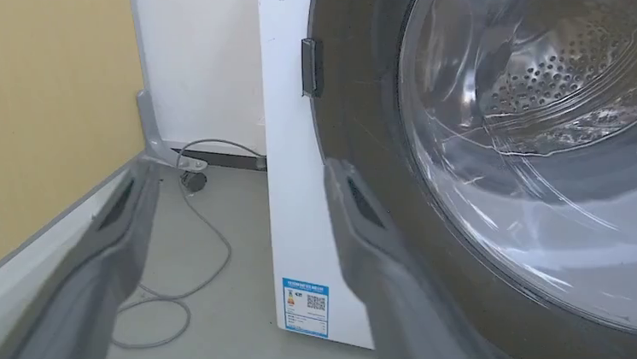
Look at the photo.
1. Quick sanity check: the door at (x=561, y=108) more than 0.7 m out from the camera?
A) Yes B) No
B)
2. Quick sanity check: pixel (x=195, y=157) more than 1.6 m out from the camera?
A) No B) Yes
A)
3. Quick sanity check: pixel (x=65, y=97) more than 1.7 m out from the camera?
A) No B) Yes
A)
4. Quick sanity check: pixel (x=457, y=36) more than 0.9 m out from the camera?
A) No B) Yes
A)
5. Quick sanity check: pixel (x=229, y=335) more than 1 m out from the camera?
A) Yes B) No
B)
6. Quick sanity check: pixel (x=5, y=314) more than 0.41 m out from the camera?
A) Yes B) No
A)
